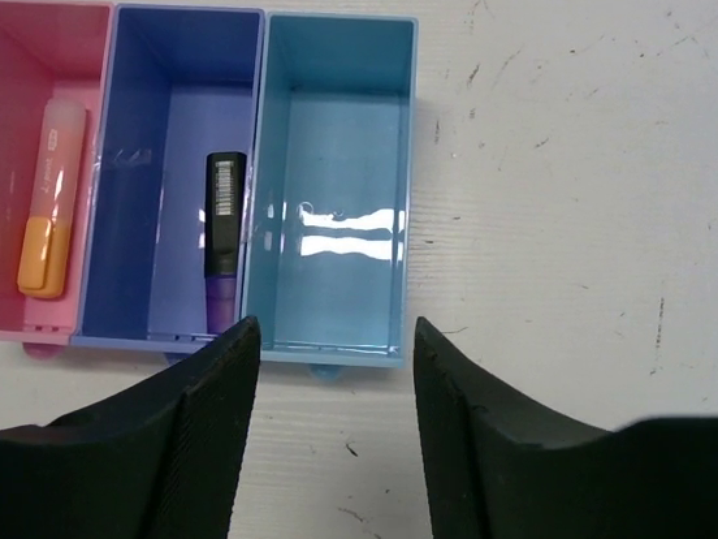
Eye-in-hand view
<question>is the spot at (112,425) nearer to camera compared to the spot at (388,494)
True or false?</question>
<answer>True</answer>
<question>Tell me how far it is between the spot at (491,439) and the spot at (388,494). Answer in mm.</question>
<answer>The distance is about 242 mm.</answer>
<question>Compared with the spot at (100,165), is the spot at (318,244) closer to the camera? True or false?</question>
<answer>False</answer>
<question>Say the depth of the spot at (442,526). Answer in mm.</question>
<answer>The depth is 94 mm.</answer>
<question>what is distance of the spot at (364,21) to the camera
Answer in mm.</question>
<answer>Its depth is about 245 mm.</answer>
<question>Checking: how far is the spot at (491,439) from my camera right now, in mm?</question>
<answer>65 mm, roughly.</answer>
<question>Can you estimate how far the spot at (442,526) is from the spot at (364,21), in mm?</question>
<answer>About 226 mm apart.</answer>
